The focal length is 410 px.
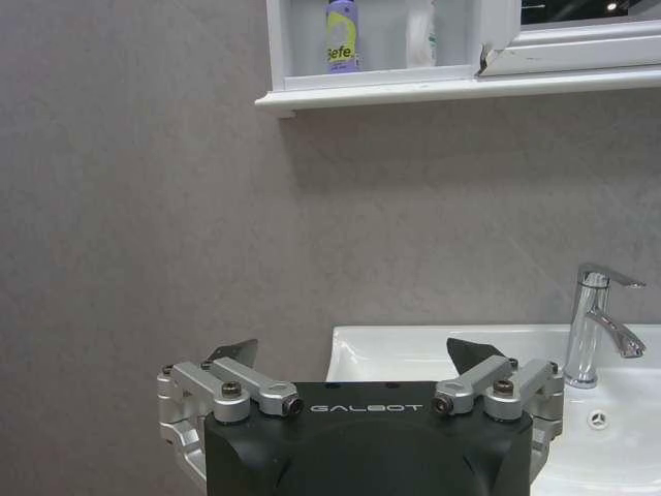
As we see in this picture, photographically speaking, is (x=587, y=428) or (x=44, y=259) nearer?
(x=587, y=428)

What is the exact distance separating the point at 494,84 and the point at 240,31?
1.314ft

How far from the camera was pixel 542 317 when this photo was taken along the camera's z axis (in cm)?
69.3

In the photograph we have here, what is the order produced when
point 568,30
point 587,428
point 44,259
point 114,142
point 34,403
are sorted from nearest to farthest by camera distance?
point 568,30 < point 587,428 < point 114,142 < point 44,259 < point 34,403

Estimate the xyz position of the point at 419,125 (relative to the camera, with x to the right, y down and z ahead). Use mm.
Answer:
(140, -202, 644)

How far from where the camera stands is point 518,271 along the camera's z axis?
67.9 cm

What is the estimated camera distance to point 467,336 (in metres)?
0.691

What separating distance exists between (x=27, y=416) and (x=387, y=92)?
0.972 meters

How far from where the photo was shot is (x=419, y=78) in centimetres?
53.6

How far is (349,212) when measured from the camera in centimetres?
68.8

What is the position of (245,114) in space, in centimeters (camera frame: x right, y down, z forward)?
(-14.3, -23.0, 67.2)

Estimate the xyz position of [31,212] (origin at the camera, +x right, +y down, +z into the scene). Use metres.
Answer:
(-0.560, -0.076, 0.754)

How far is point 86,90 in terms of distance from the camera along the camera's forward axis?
692 mm

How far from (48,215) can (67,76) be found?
0.823ft

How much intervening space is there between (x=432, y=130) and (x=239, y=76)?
0.324m

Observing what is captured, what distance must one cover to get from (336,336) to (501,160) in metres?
0.396

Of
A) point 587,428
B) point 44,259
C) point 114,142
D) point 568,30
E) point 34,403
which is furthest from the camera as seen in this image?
point 34,403

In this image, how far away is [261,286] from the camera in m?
0.737

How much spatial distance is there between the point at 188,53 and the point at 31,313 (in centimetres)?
59.3

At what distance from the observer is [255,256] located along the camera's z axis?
0.725 meters

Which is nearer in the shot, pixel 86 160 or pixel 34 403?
pixel 86 160

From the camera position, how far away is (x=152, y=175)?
713 mm

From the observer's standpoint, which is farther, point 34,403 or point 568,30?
point 34,403
